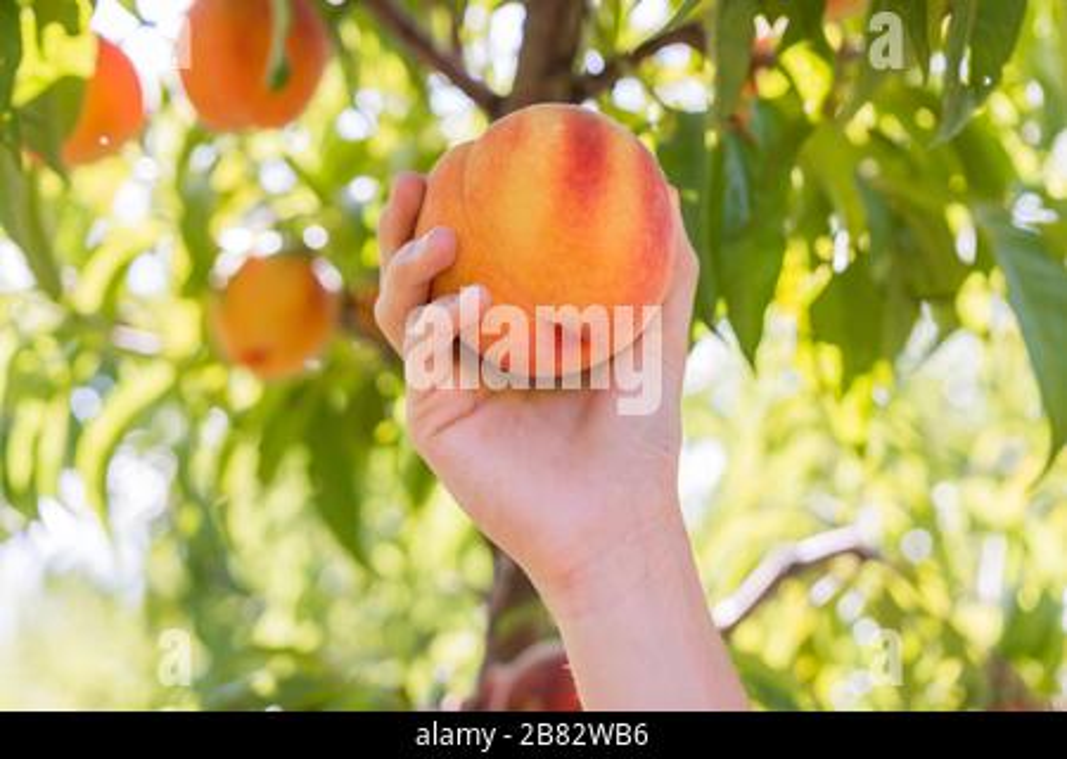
| the green leaf at pixel (755, 212) camera range | 94.9 centimeters |
| the ripe peach at pixel (556, 224) span across | 7.5 centimeters |
| the ripe peach at pixel (556, 224) camera range | 80.0 centimeters |
| the green leaf at pixel (755, 212) - width | 2.7 centimeters |
